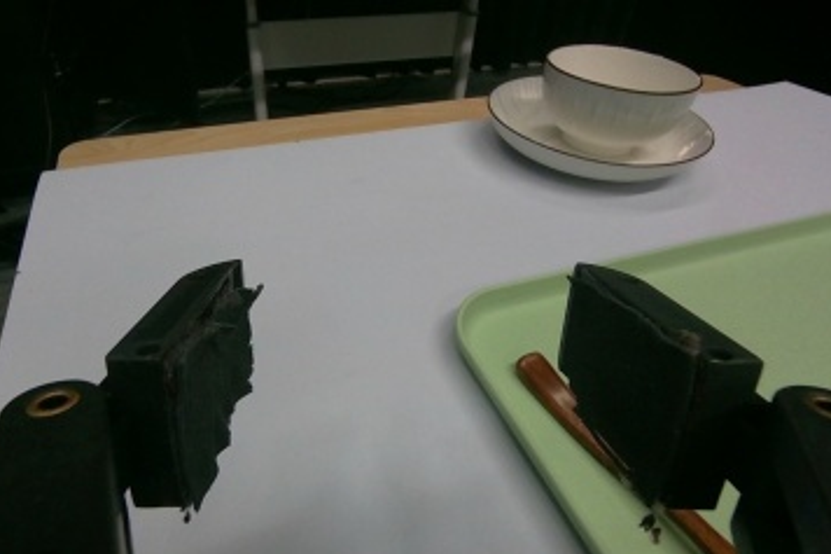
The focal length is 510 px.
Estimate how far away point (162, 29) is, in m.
1.452
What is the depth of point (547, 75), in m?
0.397
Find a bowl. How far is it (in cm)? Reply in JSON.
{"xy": [619, 94], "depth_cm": 35.3}
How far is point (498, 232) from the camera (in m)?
0.341
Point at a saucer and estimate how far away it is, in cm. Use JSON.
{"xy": [657, 160], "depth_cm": 39.3}
